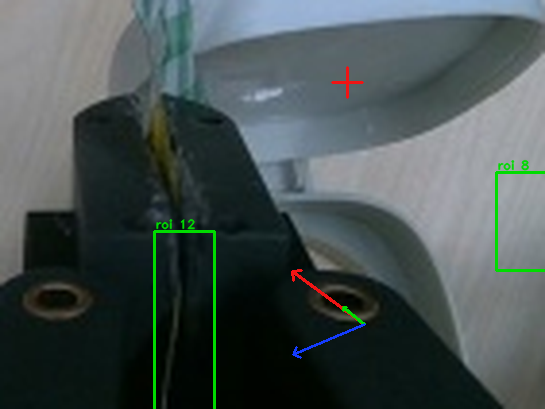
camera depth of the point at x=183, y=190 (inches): 3.6
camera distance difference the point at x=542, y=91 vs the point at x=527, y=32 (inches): 7.5
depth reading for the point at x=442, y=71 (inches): 7.0
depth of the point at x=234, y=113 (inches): 7.2
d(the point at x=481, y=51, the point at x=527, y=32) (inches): 0.7
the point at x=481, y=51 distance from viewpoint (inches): 6.6
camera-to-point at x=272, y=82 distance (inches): 6.7
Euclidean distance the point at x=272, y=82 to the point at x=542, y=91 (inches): 7.9
